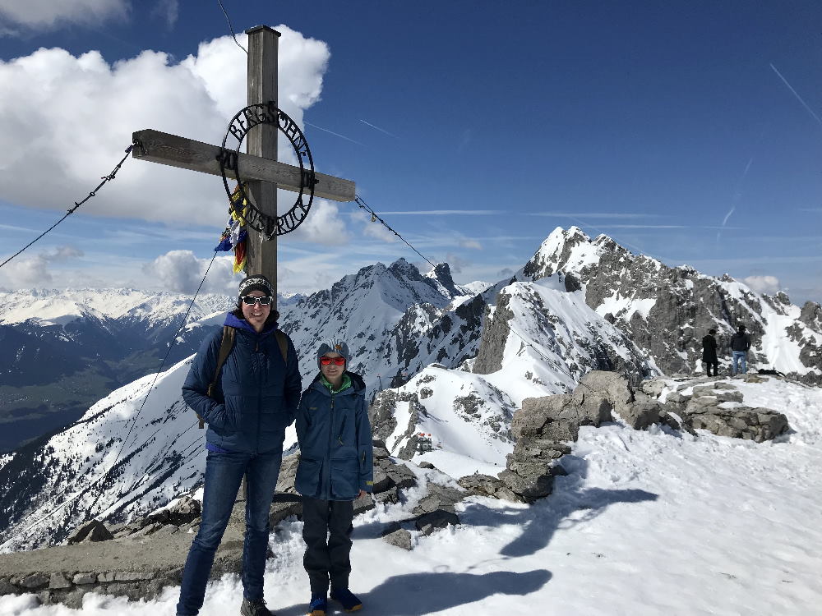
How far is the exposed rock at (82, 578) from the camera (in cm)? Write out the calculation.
Opposite edges: (72, 579), (96, 578)
Physical size: about 30.0 cm
Size in pixels = sqrt((96 - 72)^2 + (579 - 578)^2) = 24 px
Focal length: about 460 px
Depth = focal length * physical size / size in pixels = 460 * 30.0 / 24 = 575.0 cm
